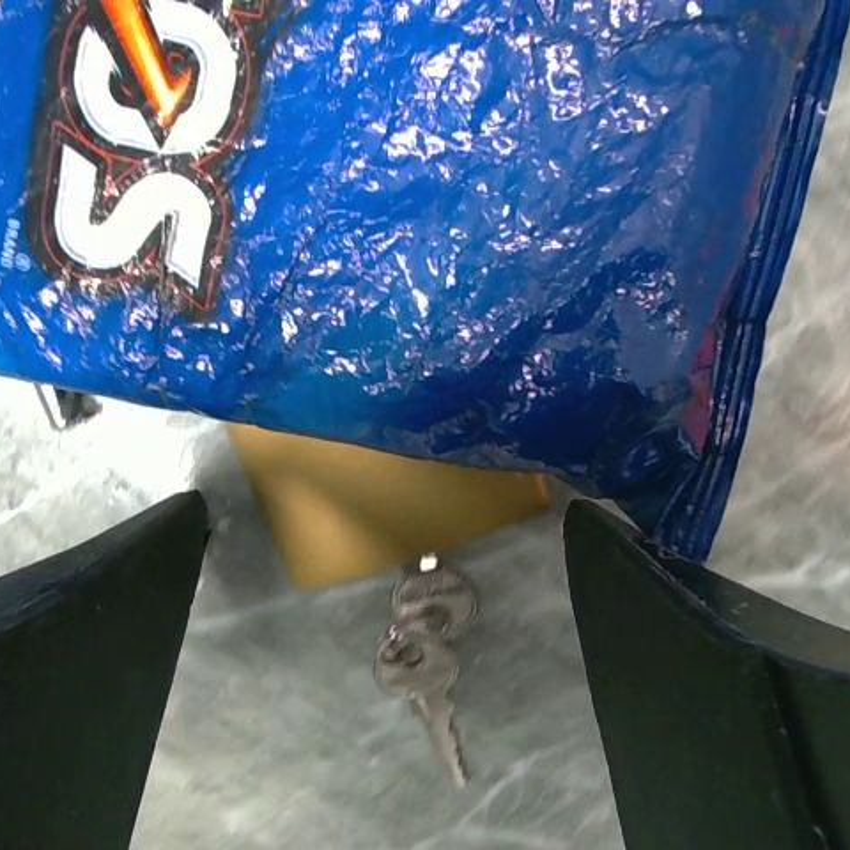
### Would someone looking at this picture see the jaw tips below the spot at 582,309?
yes

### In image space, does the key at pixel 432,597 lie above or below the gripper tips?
below

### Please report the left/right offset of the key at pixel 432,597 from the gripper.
right: 1.1 cm

